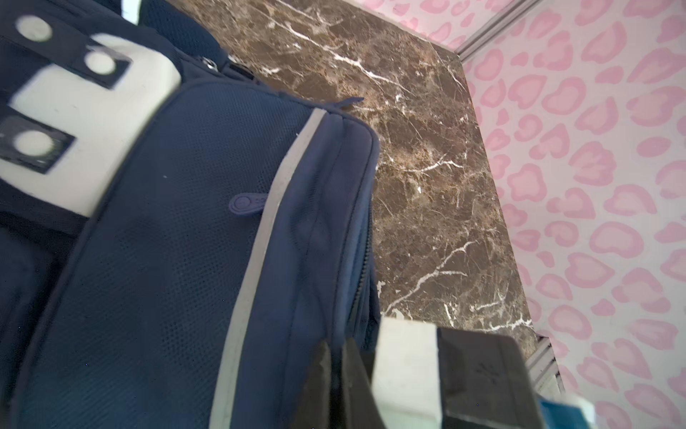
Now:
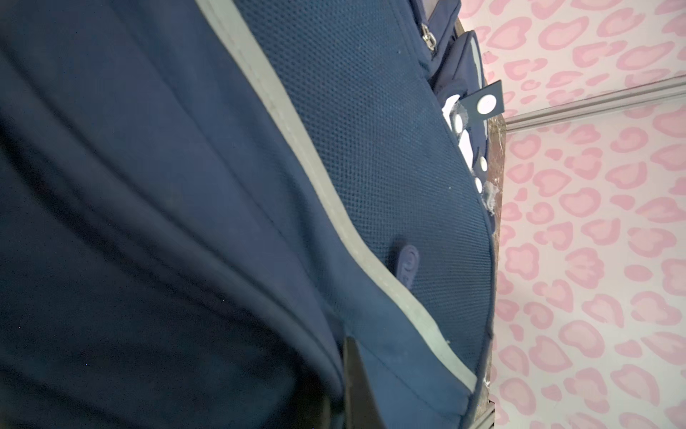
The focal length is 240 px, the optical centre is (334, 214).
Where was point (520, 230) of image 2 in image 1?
[514, 154]
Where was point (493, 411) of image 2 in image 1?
[550, 345]
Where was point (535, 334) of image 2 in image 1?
[565, 253]
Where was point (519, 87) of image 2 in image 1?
[450, 15]
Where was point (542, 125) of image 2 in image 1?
[497, 35]
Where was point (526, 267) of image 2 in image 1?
[533, 189]
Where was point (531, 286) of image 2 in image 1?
[544, 207]
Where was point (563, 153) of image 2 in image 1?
[529, 54]
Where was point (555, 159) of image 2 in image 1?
[522, 65]
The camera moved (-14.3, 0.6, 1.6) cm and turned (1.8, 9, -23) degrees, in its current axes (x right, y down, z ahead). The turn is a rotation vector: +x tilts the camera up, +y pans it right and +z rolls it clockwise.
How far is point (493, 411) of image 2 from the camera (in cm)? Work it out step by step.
In image 1: (550, 345)
Lens distortion: small, but non-square pixels can throw off triangulation
Estimated depth ≈ 61.2 cm
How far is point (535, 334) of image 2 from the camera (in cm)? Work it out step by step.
In image 1: (565, 253)
Lens distortion: small, but non-square pixels can throw off triangulation
Estimated depth ≈ 60.3 cm
